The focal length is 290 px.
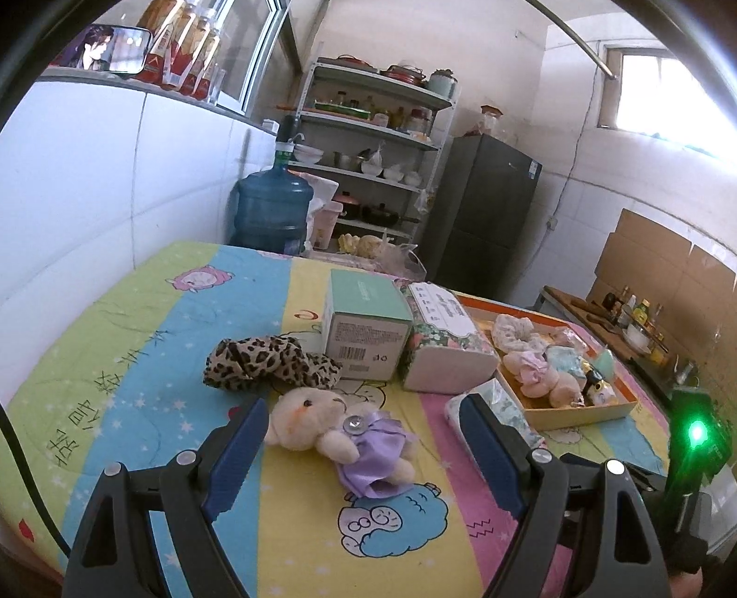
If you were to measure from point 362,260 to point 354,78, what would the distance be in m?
1.476

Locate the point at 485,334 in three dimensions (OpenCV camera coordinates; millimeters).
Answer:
(169, 49, 388)

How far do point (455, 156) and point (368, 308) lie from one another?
211.3 cm

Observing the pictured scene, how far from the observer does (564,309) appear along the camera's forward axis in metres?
1.042

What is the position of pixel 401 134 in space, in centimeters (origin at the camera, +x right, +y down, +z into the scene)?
(22.2, -111.4, 169.4)

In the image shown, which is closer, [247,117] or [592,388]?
[592,388]

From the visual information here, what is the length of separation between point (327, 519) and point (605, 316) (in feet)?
5.152

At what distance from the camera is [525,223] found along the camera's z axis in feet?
6.706

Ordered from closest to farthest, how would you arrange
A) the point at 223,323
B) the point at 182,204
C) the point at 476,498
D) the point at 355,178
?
the point at 476,498, the point at 223,323, the point at 182,204, the point at 355,178

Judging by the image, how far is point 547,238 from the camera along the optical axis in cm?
180.7

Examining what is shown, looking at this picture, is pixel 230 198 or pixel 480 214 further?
pixel 480 214

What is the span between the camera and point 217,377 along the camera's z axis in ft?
0.523

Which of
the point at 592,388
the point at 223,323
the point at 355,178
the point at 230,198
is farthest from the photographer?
the point at 355,178

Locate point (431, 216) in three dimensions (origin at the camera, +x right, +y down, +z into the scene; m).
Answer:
(0.495, -0.655, 2.168)

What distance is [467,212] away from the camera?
1.807m

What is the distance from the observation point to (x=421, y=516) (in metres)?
0.139

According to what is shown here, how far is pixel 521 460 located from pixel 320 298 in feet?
1.042

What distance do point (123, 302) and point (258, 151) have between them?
0.979m

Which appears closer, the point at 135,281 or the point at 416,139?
the point at 135,281

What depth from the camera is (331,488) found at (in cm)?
14.7

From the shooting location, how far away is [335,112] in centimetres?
157.5

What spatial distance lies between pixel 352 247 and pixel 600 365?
1.169 m

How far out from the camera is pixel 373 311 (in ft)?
0.727
